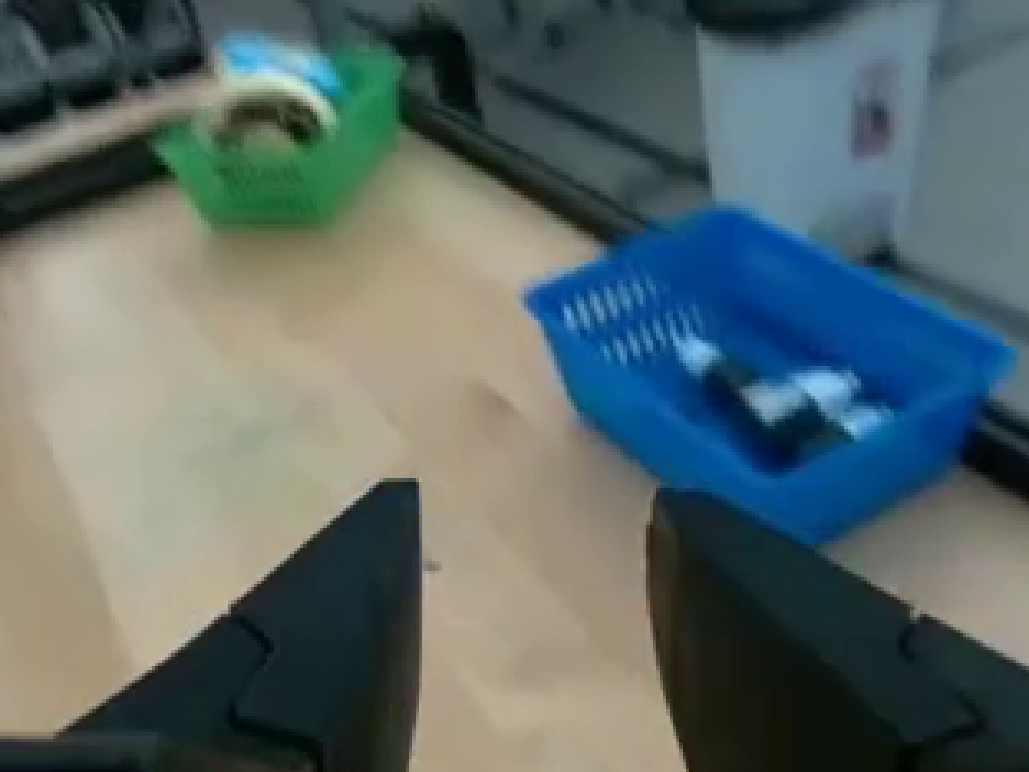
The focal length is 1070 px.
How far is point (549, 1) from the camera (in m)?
3.300
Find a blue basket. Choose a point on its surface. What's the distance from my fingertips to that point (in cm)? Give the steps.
Where the fingertips would meet: pixel (530, 520), depth ≈ 10.9 cm
Blue basket: pixel (720, 278), depth ≈ 47.8 cm
Forward = object depth - fingertip depth = 47.8 - 10.9 = 36.9 cm
Right of the fingertips ≈ 12.1 cm
Down from the fingertips ≈ -4.5 cm
Total distance = √(forward² + right² + down²) = √(36.9² + 12.1² + (-4.5)²) = 39.1 cm
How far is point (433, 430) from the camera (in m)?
0.470
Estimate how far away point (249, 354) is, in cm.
54.7
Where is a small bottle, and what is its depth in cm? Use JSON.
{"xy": [793, 404], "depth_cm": 41.5}
